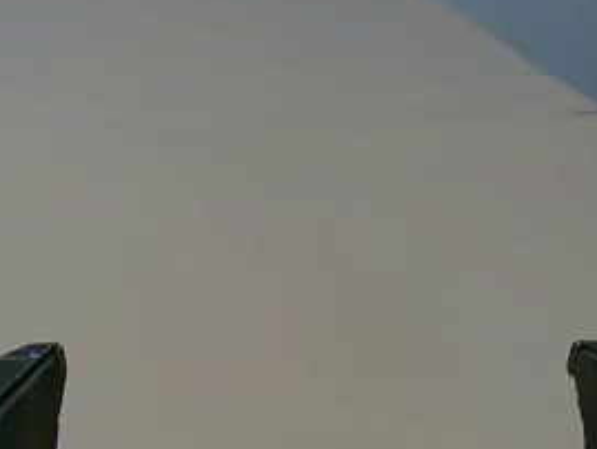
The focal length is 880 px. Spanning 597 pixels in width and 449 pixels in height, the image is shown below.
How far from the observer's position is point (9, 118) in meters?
0.453

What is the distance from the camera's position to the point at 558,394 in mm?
253

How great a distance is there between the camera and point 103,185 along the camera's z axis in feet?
1.247

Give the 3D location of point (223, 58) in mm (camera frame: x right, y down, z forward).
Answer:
(-47, -99, 542)

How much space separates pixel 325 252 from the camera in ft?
1.079

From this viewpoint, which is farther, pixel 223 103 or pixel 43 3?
pixel 43 3

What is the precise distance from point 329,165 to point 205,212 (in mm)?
70

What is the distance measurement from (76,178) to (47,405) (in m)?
0.288

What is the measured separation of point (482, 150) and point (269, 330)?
7.00 inches

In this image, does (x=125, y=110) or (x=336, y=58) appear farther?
(x=336, y=58)

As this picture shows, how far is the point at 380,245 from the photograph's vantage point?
33.3cm

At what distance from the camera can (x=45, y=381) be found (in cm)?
10.9

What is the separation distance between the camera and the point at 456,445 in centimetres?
23.3

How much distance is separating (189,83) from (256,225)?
0.177 meters

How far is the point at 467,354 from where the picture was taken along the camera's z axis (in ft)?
0.890

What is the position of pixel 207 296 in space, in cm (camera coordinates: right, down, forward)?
(-3.2, 2.5, 30.0)

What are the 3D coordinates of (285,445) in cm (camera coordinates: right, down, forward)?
(-0.4, 6.0, 23.2)

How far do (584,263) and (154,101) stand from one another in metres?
0.251

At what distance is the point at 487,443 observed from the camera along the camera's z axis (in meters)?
0.234

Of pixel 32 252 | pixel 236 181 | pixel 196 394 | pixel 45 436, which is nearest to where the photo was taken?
pixel 45 436

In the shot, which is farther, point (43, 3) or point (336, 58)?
point (43, 3)

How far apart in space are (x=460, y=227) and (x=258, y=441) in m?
0.146

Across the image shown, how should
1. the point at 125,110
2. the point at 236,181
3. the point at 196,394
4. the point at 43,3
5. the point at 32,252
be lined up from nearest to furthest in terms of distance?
the point at 196,394 < the point at 32,252 < the point at 236,181 < the point at 125,110 < the point at 43,3
